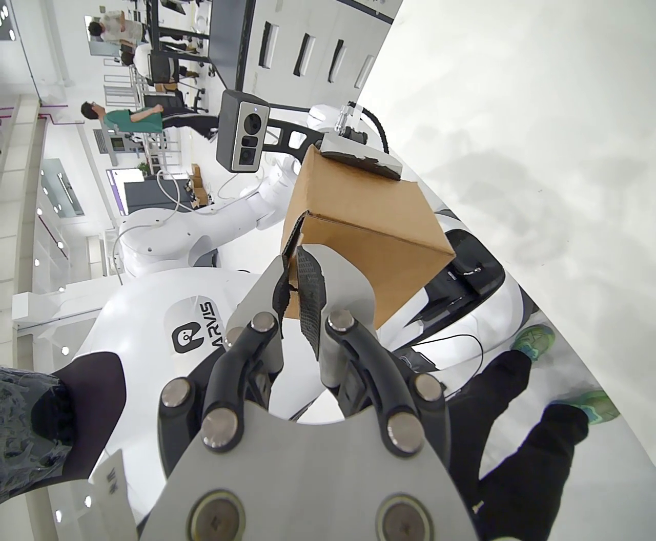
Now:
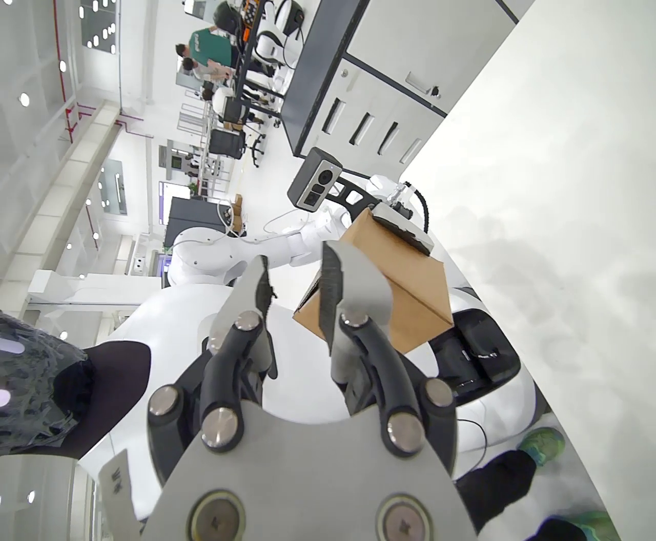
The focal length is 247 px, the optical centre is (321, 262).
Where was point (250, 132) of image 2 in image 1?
[187, 90]
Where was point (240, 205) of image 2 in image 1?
[199, 175]
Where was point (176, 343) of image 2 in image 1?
[144, 342]
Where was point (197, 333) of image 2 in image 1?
[164, 326]
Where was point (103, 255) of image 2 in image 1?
[75, 263]
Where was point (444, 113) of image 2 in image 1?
[390, 20]
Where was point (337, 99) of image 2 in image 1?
[267, 23]
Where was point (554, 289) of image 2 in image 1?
[531, 195]
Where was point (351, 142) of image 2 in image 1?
[296, 73]
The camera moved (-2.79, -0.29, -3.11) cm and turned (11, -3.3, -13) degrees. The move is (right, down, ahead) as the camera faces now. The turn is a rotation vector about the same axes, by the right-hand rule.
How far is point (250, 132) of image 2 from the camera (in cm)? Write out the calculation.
Match in image 1: (187, 90)
Lens distortion: too large to triangulate
Estimated depth ≈ 431.1 cm
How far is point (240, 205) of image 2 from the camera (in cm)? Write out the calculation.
Match in image 1: (199, 175)
Lens distortion: small
Without the rotation = (199, 175) rotated by (-11, 3.3, 13) degrees = (238, 205)
Shift in x = 238 - 240 = -2 px, too small to triangulate
Estimated depth ≈ 465.6 cm
